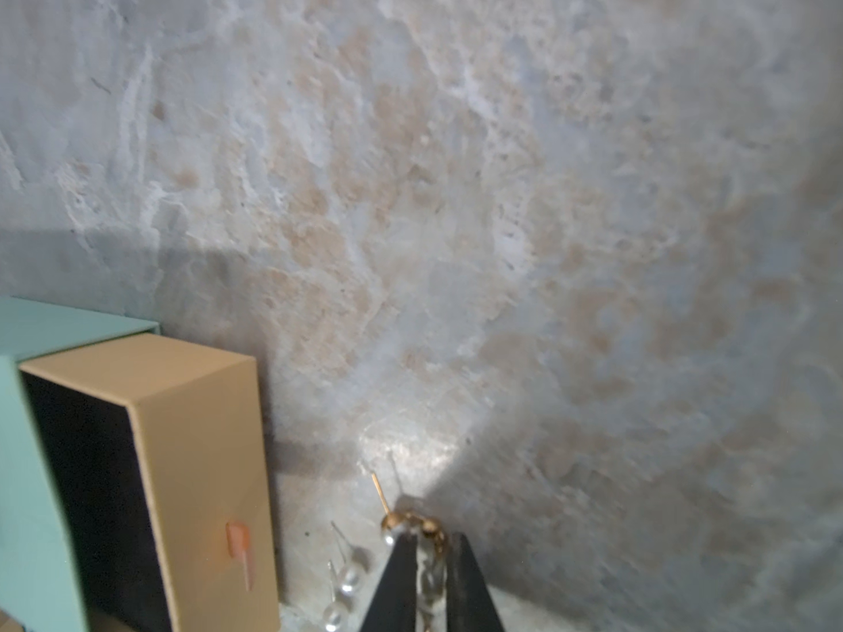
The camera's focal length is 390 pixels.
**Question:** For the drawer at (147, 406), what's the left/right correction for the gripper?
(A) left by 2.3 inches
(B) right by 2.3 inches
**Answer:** A

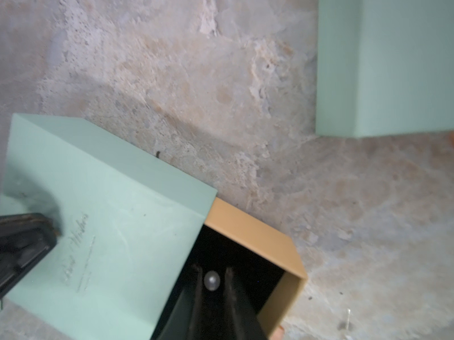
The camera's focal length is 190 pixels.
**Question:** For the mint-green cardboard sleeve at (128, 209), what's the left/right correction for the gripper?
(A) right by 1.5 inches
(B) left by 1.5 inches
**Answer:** B

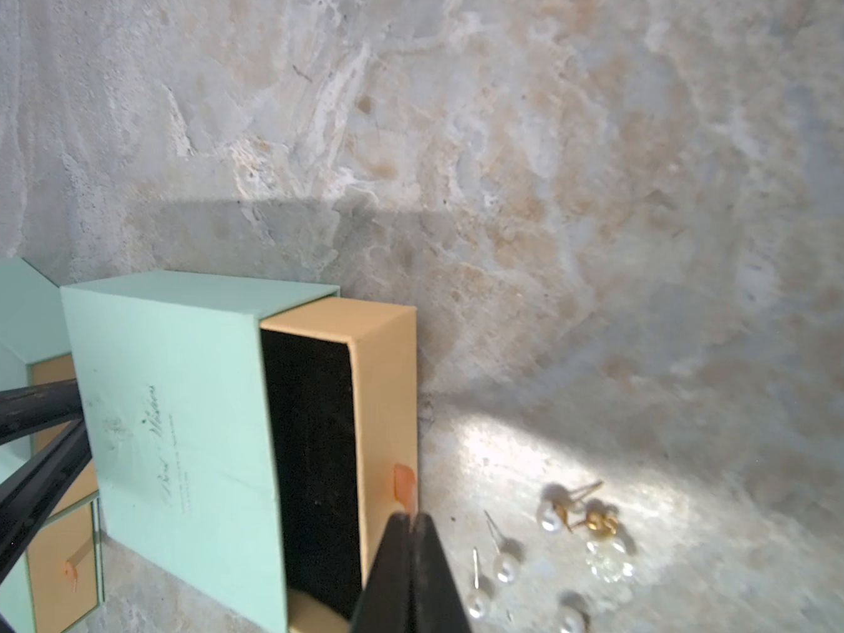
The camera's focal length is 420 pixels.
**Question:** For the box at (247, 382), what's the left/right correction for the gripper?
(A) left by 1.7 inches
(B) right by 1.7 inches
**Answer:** A

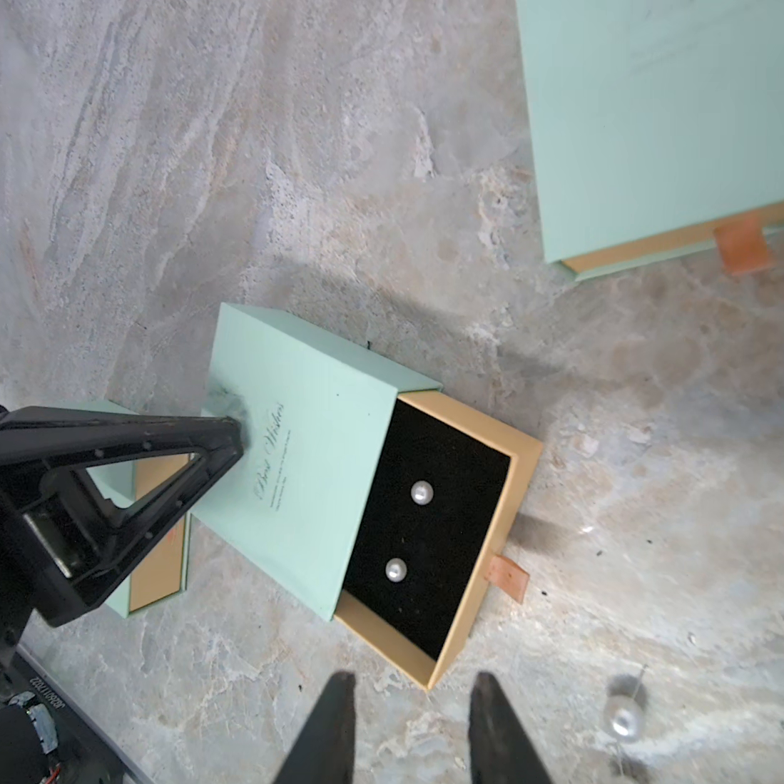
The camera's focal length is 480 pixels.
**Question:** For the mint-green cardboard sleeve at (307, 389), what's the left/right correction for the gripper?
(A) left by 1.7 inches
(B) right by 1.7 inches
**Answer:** A

